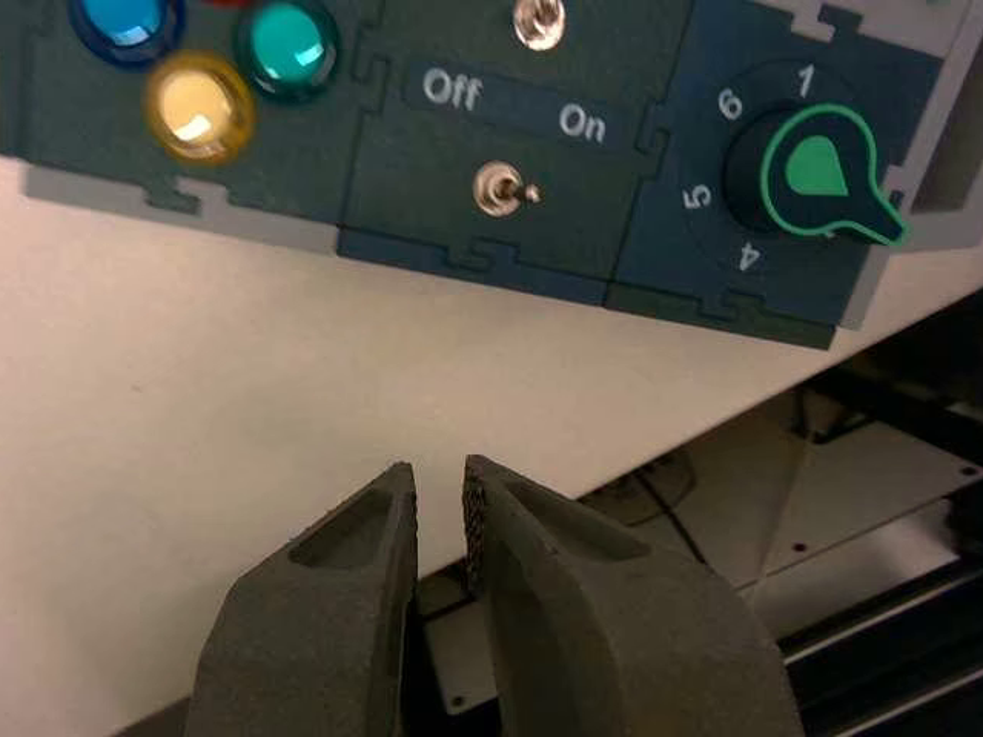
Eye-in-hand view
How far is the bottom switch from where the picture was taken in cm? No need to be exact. Depth: 24 cm.
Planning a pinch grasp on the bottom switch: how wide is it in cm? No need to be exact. It's about 2 cm across.
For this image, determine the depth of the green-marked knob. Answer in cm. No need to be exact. 22 cm.
